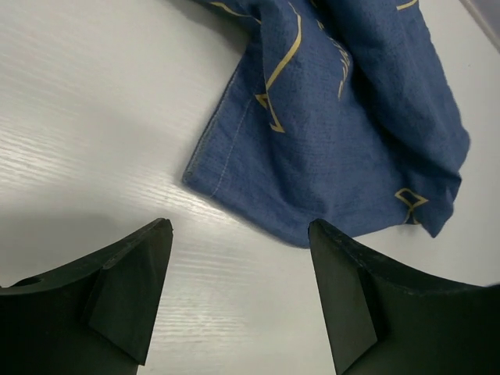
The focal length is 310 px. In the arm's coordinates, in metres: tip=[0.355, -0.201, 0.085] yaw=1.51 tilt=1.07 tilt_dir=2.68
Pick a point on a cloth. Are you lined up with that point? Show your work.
Cloth: pixel (333, 126)
Going straight down, the gripper lands at: (186, 221)
Offset right in the image ≈ 0.097 m
Offset up in the image ≈ 0.068 m
Image right, in the arm's axes = (cos(yaw), sin(yaw)) = (cos(1.51), sin(1.51)) = (0.061, 0.998)
Image up, in the arm's axes = (-sin(yaw), cos(yaw)) = (-0.998, 0.061)
Move = offset right × image right + offset up × image up = 0.097 × (0.061, 0.998) + 0.068 × (-0.998, 0.061) = (-0.062, 0.101) m
Goal = tip + move = (0.355, -0.201) + (-0.062, 0.101) = (0.293, -0.100) m
Length of the move = √((-0.062)² + 0.101²) = 0.119 m
Lined up (within 0.02 m)? 0.119 ≥ 0.02, so no
